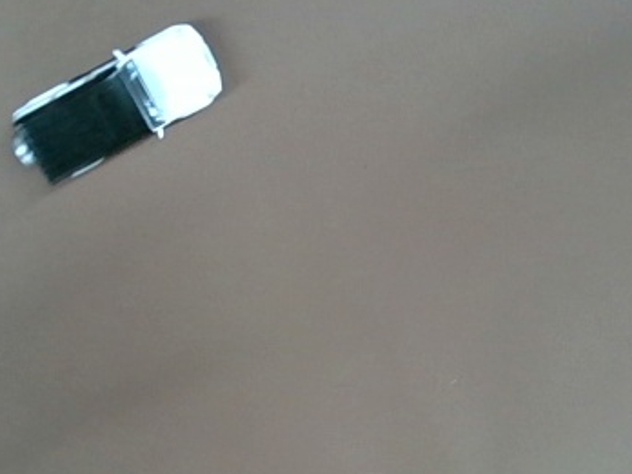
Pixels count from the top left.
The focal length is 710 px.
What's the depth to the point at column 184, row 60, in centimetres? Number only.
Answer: 44.1
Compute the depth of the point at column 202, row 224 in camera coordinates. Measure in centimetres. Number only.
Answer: 49.3
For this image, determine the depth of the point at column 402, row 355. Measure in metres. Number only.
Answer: 0.555
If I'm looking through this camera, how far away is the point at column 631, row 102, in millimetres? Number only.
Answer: 525
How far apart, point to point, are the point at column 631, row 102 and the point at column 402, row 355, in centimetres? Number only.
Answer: 24.4
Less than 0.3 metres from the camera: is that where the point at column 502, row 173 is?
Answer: No.
